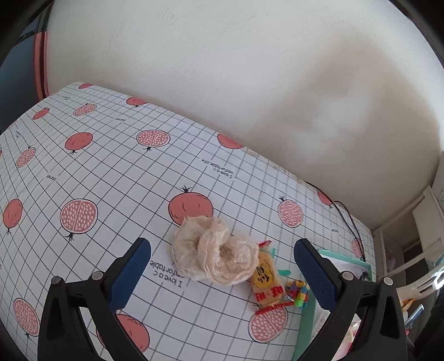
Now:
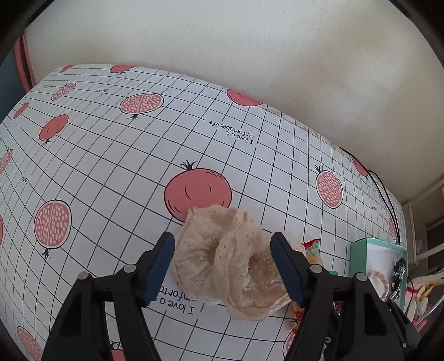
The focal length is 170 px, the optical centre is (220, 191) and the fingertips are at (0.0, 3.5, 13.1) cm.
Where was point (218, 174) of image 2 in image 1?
[205, 197]
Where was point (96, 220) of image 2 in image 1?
[118, 217]
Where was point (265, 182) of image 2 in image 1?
[237, 205]
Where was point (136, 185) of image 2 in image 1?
[149, 198]
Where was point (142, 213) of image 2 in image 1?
[153, 217]
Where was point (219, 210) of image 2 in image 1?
[203, 218]
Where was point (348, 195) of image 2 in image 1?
[307, 219]
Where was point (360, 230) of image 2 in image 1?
[318, 246]
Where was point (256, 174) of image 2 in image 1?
[231, 199]
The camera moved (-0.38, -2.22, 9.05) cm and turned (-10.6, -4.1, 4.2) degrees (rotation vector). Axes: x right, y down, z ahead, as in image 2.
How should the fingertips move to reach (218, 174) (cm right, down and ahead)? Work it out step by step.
Same point in image 1: (205, 197)
Lens distortion: small
With the camera's turn undone = (205, 197) rotated by (10.6, 4.1, -4.2) degrees = (216, 166)
Disparity in y = 166 - 174 = -8 px, too small to triangulate
Depth by eye ≈ 19.2 cm
Right of the camera = (x - centre x) × depth / focal length = (218 - 220) × 19.2 / 170 = -0.2 cm
Down from the camera = (y - centre y) × depth / focal length = (174 - 191) × 19.2 / 170 = -1.9 cm
Offset = (right, down, depth) - fingertips = (-0.2, -1.9, 19.2) - (0.0, 3.5, 13.1) = (-0.2, -5.4, 6.1) cm
Between the fingers? no
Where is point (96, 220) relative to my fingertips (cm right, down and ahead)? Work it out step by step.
Same point in image 1: (118, 217)
Lens distortion: too large to triangulate
Depth by eye ≈ 14.0 cm
Right of the camera ≈ -12.9 cm
Down from the camera ≈ 3.1 cm
Offset = (right, down, depth) - fingertips = (-12.9, 3.1, 14.0) - (0.0, 3.5, 13.1) = (-12.9, -0.4, 0.9) cm
Between the fingers? no
